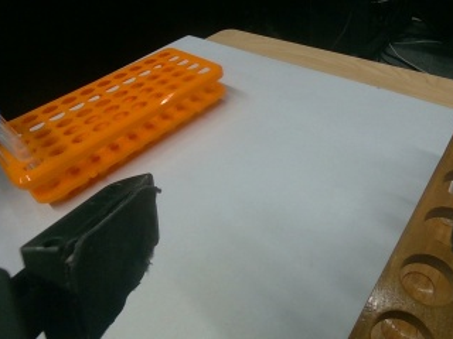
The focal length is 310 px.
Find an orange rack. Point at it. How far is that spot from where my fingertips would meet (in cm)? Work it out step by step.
Where the fingertips would meet: pixel (296, 187), depth ≈ 11.2 cm
Orange rack: pixel (92, 127), depth ≈ 31.1 cm
Forward = object depth - fingertip depth = 31.1 - 11.2 = 19.9 cm
Right of the fingertips ≈ -19.2 cm
Down from the fingertips ≈ -4.9 cm
Straight-line distance = √(forward² + right² + down²) = √(19.9² + (-19.2)² + (-4.9)²) = 28.1 cm
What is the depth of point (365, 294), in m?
0.209
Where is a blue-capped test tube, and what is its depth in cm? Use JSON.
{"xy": [13, 146], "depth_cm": 26.2}
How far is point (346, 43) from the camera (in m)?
1.521
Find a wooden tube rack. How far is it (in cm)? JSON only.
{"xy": [431, 298], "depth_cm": 12.6}
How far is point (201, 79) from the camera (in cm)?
36.1
